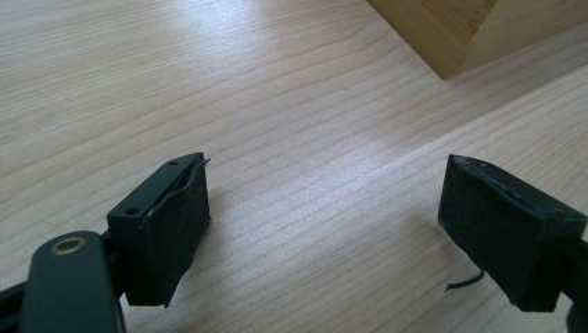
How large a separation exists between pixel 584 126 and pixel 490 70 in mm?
45

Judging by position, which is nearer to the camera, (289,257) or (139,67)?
(289,257)

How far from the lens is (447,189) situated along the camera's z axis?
8.7 cm

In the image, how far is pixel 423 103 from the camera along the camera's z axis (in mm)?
132

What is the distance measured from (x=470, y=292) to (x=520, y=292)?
3.5 cm

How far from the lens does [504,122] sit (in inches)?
5.07

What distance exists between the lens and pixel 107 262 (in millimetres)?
55

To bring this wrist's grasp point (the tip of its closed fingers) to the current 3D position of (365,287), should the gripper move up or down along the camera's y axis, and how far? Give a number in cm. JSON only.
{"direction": "down", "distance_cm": 3.2}

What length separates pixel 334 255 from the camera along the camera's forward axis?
10.0 centimetres

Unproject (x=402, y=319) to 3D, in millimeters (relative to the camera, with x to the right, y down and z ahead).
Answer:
(34, 47, 92)

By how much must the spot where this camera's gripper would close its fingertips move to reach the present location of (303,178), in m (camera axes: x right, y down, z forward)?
(-0.007, -0.002, 0.000)

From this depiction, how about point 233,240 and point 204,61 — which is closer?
point 233,240

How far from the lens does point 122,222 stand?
0.06 metres

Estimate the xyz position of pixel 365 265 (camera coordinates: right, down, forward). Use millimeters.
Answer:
(24, 33, 99)

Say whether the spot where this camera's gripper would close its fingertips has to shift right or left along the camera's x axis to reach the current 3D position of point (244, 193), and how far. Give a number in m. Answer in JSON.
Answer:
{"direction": "left", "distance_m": 0.028}

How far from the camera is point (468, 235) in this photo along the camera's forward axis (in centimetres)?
8.1

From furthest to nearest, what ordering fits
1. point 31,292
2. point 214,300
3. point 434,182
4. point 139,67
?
point 139,67 → point 434,182 → point 214,300 → point 31,292

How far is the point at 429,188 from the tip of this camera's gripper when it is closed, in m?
0.04

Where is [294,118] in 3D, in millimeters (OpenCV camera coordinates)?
(1, -20, 125)

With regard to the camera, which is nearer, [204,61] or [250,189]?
[250,189]

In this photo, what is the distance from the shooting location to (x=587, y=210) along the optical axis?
4.39 inches

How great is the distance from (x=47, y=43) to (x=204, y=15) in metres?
0.07

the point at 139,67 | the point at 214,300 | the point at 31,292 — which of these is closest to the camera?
the point at 31,292

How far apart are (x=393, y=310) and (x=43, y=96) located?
15.8 cm

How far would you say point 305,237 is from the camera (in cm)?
10.3

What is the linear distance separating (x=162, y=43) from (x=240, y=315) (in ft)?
0.41
